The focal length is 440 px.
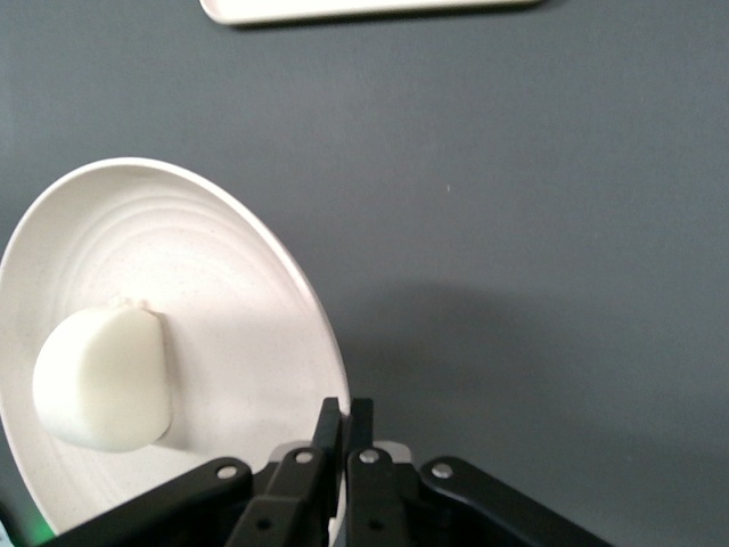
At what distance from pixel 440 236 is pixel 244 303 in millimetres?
201

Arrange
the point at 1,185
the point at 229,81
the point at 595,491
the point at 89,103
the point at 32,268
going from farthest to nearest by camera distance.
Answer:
the point at 1,185 > the point at 89,103 > the point at 229,81 > the point at 595,491 > the point at 32,268

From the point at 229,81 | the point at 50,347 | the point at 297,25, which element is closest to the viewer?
the point at 50,347

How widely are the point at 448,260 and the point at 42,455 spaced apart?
0.880 feet

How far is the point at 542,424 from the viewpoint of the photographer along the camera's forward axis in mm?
327

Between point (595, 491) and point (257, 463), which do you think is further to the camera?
point (595, 491)

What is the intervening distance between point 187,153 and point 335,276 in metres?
0.18

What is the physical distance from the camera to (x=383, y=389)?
0.36 m

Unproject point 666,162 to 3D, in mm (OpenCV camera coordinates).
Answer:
(194, -73, 283)

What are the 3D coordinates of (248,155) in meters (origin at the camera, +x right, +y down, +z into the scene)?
(-0.103, -0.104, 0.381)

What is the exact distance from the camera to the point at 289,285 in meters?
0.16

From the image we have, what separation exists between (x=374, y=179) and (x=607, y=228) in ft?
0.56

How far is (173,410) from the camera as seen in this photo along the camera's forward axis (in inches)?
7.43

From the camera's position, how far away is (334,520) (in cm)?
16.3

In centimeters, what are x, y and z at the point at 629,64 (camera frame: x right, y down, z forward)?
(17.0, -13.7, 28.4)

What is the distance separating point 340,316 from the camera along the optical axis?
14.51 inches

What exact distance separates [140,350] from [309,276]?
205 millimetres

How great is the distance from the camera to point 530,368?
32.5 centimetres

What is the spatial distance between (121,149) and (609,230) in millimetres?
434

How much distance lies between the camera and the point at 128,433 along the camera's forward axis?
16.7 centimetres

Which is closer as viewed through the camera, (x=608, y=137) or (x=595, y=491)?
(x=608, y=137)

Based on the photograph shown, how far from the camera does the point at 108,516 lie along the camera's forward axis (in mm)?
97

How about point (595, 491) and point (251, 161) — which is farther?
point (251, 161)
